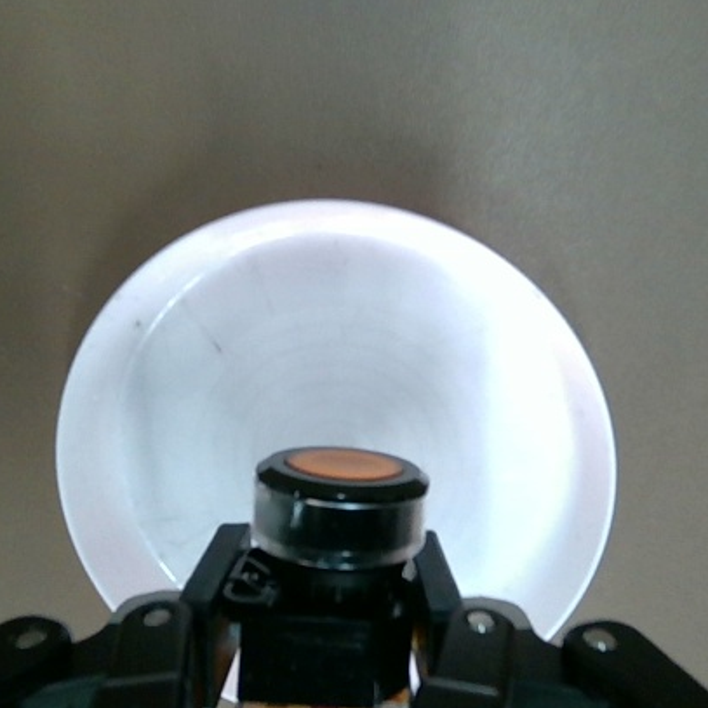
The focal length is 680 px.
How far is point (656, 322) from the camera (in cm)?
22.4
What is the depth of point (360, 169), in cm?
21.8
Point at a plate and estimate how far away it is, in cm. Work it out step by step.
Position in the image: (348, 324)
Endpoints: (65, 392), (610, 429)
Size in pixels = √((610 - 65)² + (429 - 392)²) = 546 px
Real size ≈ 17.7 cm
Distance from the camera = focal length · real size / size in pixels = 680 · 17.7 / 546 = 22.0 cm
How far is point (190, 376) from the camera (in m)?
0.226
